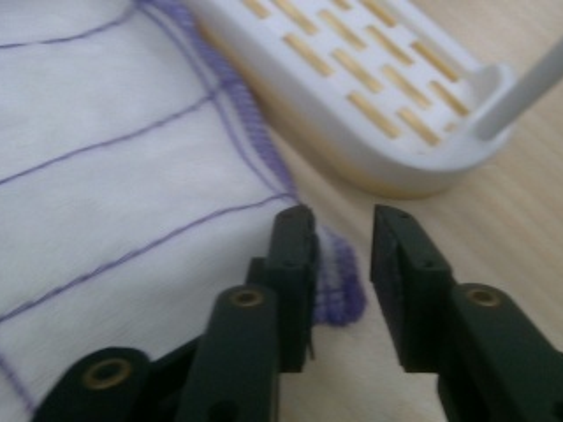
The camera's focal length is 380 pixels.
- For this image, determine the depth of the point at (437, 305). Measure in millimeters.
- Roughly 70mm from the viewpoint.
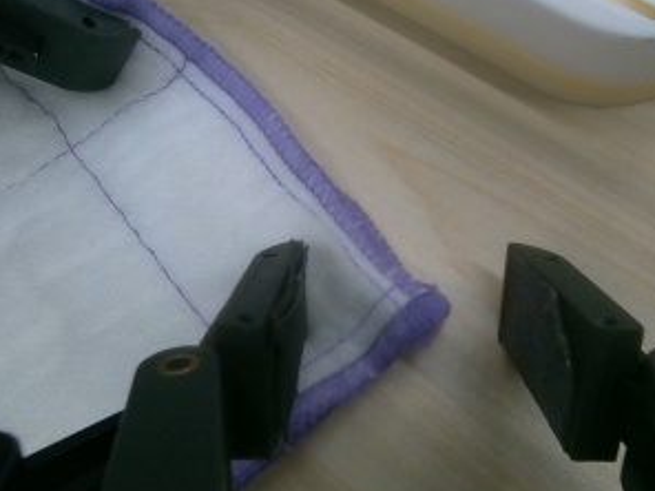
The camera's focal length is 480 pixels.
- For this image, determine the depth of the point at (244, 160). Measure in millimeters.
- Roughly 124mm from the viewpoint.
